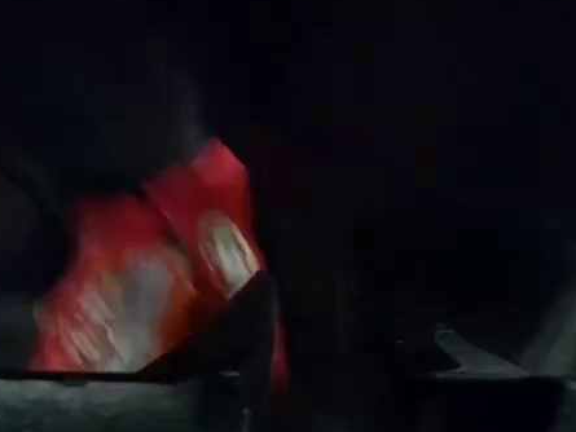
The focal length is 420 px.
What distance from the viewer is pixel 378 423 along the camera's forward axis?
75mm

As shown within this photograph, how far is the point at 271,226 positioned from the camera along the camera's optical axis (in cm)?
10.4

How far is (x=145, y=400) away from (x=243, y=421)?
26 mm

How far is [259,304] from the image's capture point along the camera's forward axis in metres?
0.083

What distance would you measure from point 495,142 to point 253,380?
0.258 feet

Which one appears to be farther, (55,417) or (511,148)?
(511,148)

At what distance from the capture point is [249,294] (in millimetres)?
87

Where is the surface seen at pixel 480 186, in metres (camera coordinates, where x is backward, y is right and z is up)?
(-0.104, 0.046, 0.007)

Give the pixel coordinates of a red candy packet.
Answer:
[161, 278]

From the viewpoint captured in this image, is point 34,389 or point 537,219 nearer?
point 34,389

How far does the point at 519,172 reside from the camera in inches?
4.01

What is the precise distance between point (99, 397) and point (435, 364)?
0.047 m

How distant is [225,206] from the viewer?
4.13 inches

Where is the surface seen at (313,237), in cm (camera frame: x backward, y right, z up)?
(-10.3, 0.6, -0.5)

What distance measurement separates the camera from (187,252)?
99mm

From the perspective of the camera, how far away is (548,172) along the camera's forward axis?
10.1 centimetres

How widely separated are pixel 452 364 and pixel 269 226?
0.177 ft

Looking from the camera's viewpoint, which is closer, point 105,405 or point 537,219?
point 105,405
